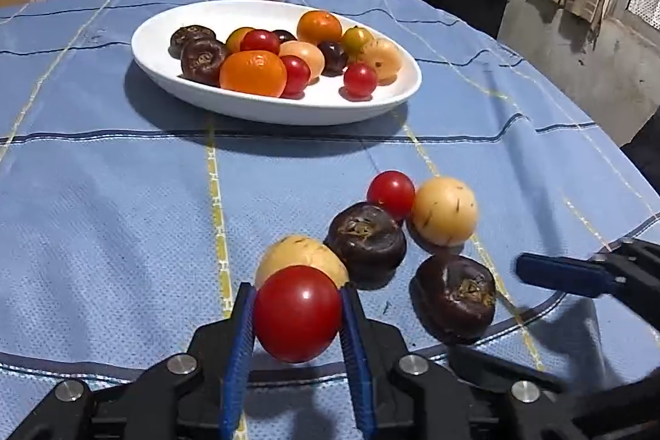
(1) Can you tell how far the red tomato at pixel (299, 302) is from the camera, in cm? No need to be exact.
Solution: Depth: 10 centimetres.
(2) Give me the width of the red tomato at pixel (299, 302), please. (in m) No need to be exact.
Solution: Just about 0.03 metres.
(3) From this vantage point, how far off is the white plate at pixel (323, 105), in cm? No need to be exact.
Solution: Roughly 22 centimetres from the viewpoint.
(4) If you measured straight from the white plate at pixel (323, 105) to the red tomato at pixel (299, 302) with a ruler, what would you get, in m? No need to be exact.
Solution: Straight line: 0.15 metres.
